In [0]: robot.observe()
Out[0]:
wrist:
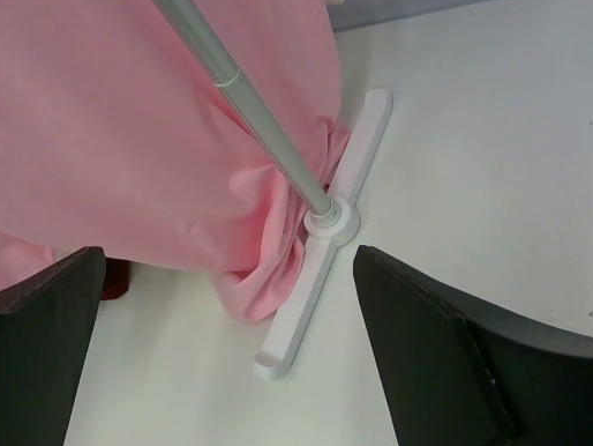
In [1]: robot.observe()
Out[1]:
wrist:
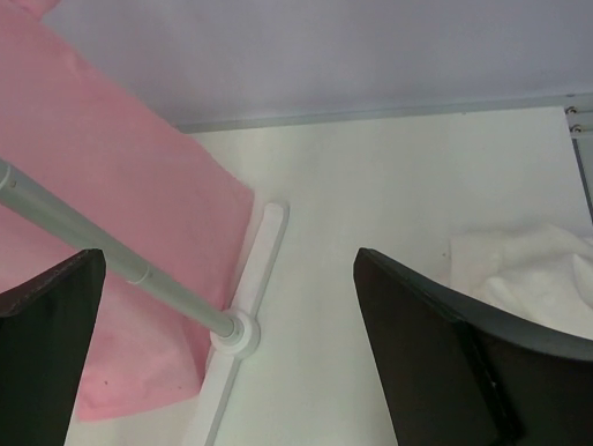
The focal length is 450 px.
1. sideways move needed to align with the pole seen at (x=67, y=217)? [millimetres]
102mm to the left.
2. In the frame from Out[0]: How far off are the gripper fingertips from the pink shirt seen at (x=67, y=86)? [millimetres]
226mm.
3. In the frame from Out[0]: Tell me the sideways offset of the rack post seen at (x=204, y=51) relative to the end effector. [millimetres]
16mm to the left.
